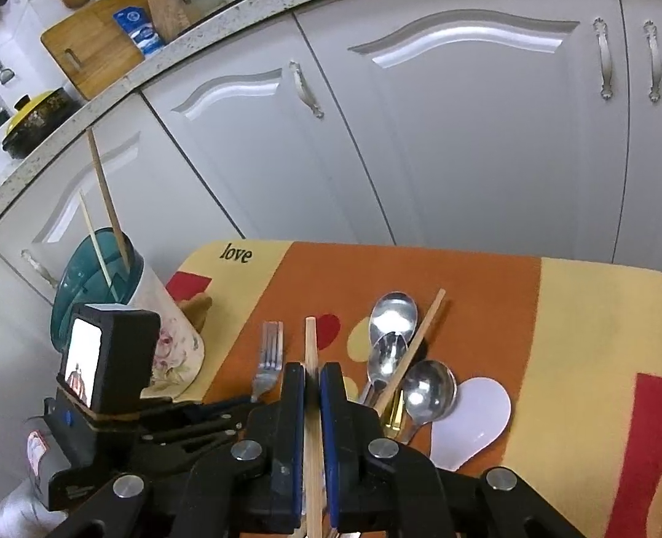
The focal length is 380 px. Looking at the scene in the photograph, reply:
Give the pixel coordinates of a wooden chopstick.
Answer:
(314, 506)

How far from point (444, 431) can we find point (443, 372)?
0.040m

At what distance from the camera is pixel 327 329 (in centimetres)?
32.7

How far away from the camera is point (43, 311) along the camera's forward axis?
59.5 centimetres

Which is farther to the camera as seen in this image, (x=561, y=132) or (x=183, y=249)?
(x=183, y=249)

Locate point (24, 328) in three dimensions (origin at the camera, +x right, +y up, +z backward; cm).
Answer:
(-59.6, -11.3, -55.7)

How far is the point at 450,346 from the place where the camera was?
0.885ft

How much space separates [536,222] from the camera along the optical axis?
0.575 metres

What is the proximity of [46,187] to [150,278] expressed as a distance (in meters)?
0.510

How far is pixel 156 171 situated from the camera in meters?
0.796

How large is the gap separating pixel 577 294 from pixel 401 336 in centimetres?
14.5

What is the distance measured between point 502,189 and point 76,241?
80.2 centimetres

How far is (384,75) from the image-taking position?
0.501 meters

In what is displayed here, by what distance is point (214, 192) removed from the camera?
93.4 cm

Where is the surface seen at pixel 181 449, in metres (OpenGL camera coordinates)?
(-0.081, -0.100, -0.181)

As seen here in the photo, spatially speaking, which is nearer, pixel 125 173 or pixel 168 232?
pixel 125 173

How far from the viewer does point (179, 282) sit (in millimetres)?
476

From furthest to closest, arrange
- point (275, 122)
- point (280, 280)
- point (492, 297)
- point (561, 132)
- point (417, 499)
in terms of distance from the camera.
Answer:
point (275, 122)
point (561, 132)
point (280, 280)
point (492, 297)
point (417, 499)
